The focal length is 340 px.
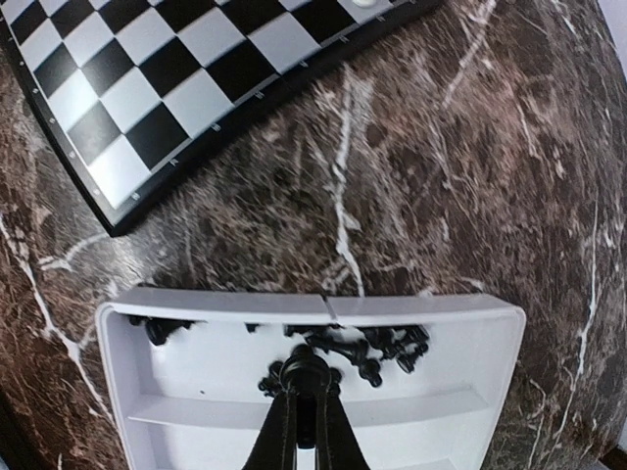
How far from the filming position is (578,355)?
0.25 m

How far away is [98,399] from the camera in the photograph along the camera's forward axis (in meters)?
0.21

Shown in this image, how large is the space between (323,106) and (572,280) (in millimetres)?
267

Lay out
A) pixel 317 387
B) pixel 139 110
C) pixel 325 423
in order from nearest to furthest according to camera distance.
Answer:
pixel 325 423, pixel 317 387, pixel 139 110

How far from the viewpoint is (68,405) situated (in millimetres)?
208

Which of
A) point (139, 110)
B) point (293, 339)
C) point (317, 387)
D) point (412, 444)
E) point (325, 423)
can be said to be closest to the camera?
point (325, 423)

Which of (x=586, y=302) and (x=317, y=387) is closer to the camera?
(x=317, y=387)

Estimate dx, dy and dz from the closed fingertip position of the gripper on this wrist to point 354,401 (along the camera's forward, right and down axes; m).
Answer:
(0.130, 0.036, 0.069)

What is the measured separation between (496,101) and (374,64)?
101mm

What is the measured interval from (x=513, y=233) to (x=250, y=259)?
19.8cm

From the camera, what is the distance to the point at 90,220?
0.20 metres

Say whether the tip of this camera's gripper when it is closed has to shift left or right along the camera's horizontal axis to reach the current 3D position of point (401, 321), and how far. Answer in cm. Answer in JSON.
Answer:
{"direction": "right", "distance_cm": 5.4}

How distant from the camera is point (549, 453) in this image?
0.27 meters

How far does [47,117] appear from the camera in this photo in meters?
0.17

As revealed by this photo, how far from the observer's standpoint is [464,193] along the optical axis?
0.22 m

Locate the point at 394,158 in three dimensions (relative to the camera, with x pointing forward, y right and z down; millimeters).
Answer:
(212, 59, -51)

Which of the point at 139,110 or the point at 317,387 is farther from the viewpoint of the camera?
the point at 139,110

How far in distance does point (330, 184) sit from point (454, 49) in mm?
143

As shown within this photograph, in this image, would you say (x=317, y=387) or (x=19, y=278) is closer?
(x=317, y=387)

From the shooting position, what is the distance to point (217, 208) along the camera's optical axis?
0.20 meters

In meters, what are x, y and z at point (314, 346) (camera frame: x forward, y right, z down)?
(0.209, 0.007, 0.071)

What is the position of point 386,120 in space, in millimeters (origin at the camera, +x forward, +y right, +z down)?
(209, 54, -76)

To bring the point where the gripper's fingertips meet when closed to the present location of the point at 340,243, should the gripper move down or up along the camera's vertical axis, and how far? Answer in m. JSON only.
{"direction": "up", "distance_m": 0.047}

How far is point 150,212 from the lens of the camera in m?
0.20

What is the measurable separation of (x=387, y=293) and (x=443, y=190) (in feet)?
0.27

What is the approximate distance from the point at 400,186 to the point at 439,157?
37 mm

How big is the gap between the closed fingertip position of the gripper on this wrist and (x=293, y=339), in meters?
0.12
